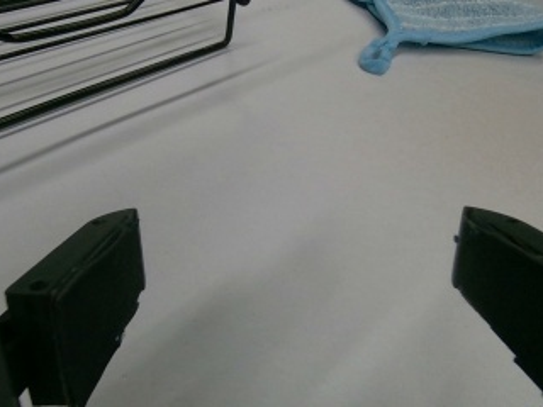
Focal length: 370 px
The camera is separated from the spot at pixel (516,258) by 7.4 cm.
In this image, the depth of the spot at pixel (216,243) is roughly 15.0 cm.
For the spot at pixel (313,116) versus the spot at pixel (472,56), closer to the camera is the spot at pixel (313,116).
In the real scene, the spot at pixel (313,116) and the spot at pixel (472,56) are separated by 15.5 cm, point to point.
